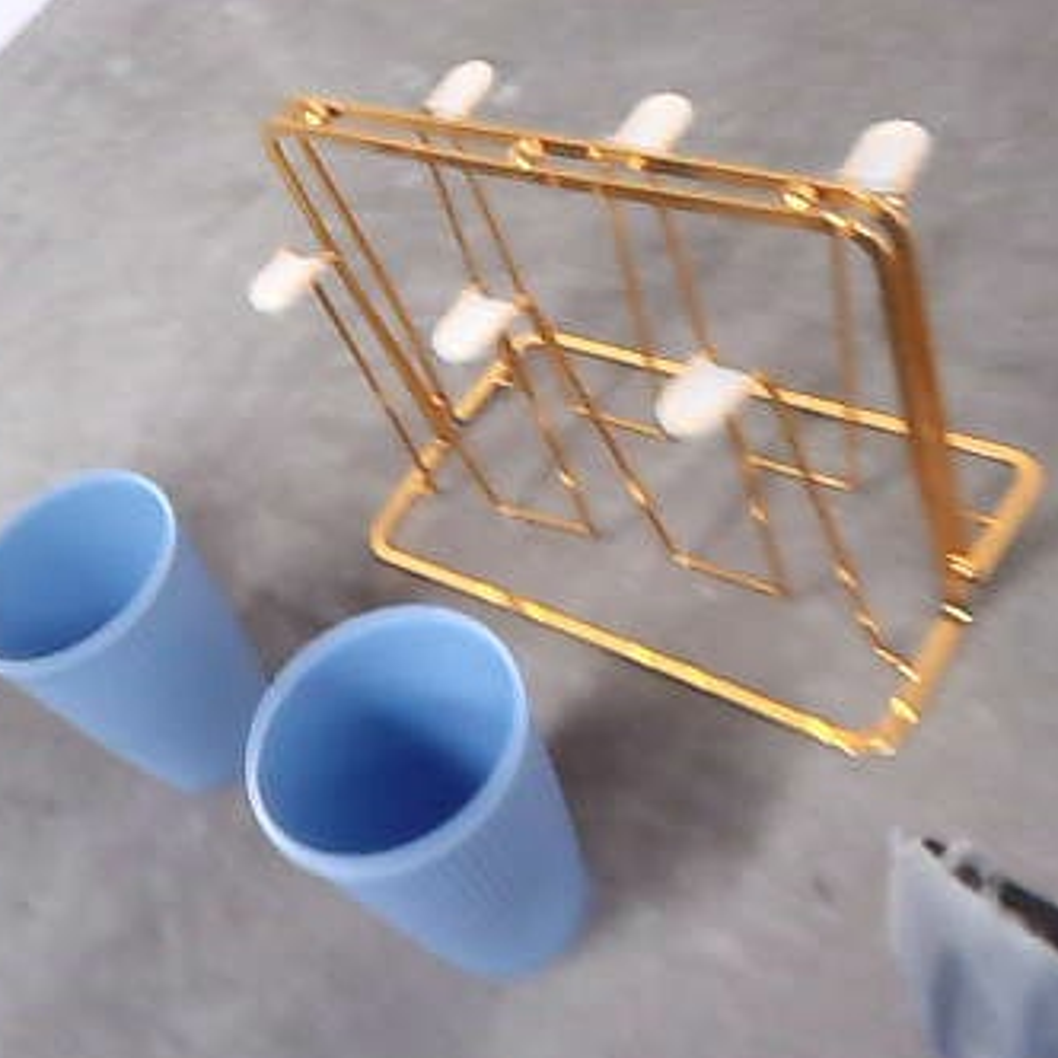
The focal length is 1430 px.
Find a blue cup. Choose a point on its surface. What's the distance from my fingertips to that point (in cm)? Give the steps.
Where the fingertips would meet: pixel (435, 868), depth ~ 13.4 cm
Blue cup: pixel (132, 667), depth ~ 47.3 cm
Ahead = object depth - fingertip depth = 47.3 - 13.4 = 33.9 cm
Right of the fingertips ~ -10.0 cm
Down from the fingertips ~ -0.1 cm
Total distance = sqrt(ahead**2 + right**2 + down**2) = sqrt(33.9**2 + (-10.0)**2 + (-0.1)**2) = 35.3 cm
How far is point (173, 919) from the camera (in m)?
0.515
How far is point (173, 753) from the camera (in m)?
0.518
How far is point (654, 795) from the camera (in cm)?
47.7
